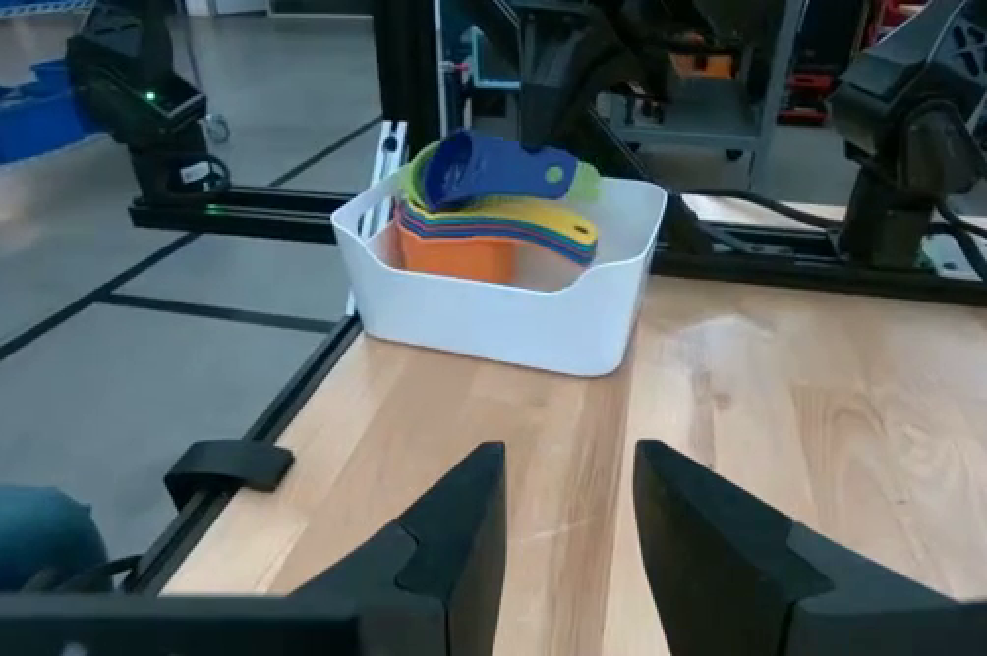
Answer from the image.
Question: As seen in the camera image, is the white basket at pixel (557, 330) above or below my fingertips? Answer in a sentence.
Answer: The white basket at pixel (557, 330) appears above the fingertips in the camera image.

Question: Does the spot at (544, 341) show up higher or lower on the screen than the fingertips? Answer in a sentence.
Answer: The spot at (544, 341) is higher in the camera image.

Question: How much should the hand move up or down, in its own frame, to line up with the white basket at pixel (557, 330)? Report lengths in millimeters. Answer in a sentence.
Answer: The up/down offset of the white basket at pixel (557, 330) from the tool axis, in gripper coordinates, is 61 millimetres down.

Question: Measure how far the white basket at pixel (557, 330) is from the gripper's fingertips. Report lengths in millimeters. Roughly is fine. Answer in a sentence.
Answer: Distance from the claw tips to the white basket is estimated at 265 millimetres.

